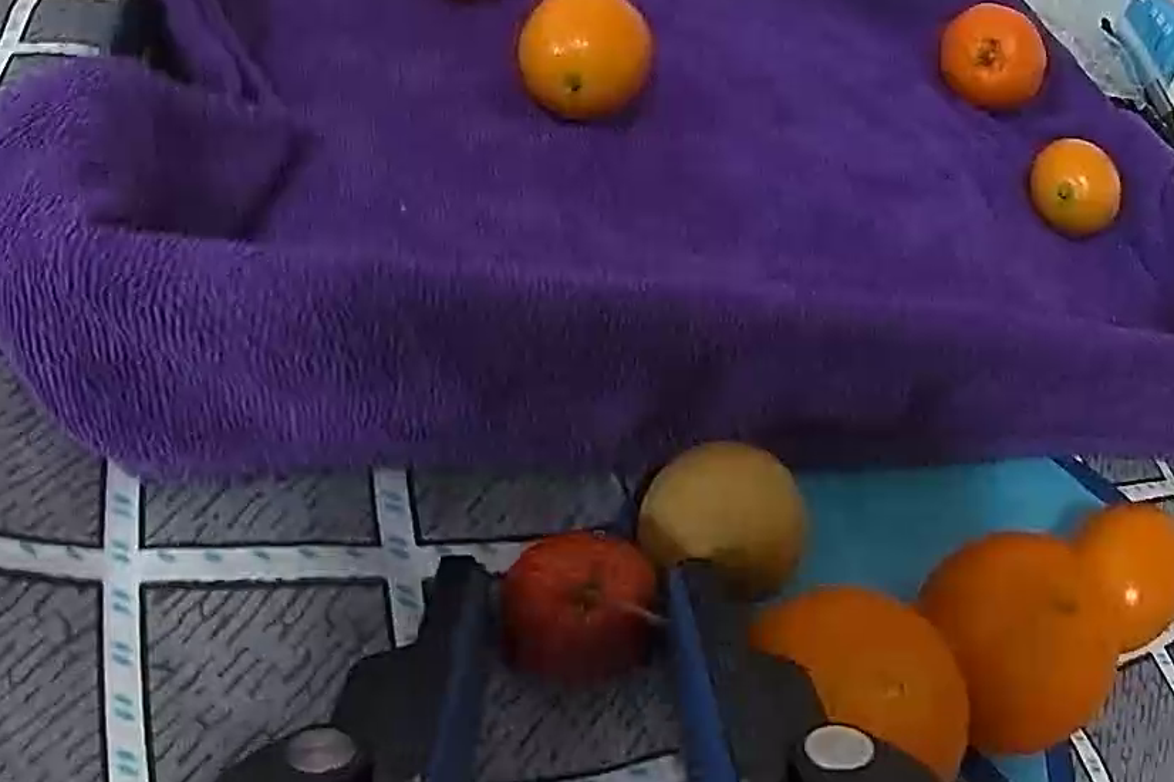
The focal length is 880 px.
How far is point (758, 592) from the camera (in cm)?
13.1
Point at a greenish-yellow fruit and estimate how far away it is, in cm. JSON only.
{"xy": [721, 521], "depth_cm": 12.8}
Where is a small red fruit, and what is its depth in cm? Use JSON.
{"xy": [576, 606], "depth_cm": 11.6}
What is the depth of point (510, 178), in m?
0.183
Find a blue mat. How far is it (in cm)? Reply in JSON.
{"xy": [931, 499], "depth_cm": 17.2}
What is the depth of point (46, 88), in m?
0.110
